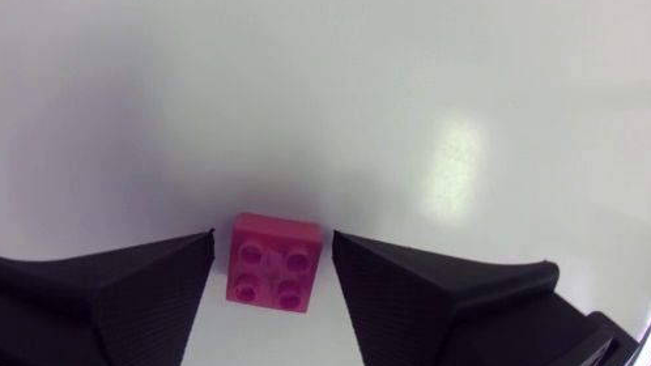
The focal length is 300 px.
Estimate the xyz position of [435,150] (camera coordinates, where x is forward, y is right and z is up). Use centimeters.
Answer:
(11.9, 4.7, 1.3)

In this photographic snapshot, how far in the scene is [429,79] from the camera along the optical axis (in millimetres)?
114

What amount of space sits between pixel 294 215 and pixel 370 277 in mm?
43

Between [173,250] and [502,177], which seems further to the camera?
[502,177]

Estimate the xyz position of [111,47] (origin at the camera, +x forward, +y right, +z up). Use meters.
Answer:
(0.097, -0.093, 0.060)

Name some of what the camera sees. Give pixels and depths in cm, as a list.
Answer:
- brick (277, 263): 10.0 cm

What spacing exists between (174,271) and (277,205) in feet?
0.170

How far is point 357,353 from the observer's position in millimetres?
134

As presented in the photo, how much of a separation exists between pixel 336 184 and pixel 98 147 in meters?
0.107

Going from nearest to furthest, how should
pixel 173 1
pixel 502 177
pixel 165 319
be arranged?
pixel 165 319, pixel 173 1, pixel 502 177

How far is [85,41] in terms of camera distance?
0.094 m

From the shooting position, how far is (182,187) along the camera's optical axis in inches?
4.37

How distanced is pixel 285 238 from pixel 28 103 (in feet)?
0.509

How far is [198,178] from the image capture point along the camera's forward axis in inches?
4.37

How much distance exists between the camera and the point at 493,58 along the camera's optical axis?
0.115 m

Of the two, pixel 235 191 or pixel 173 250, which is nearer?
pixel 173 250

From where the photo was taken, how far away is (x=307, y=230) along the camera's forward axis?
10.9cm

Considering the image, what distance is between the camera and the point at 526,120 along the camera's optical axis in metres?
0.122
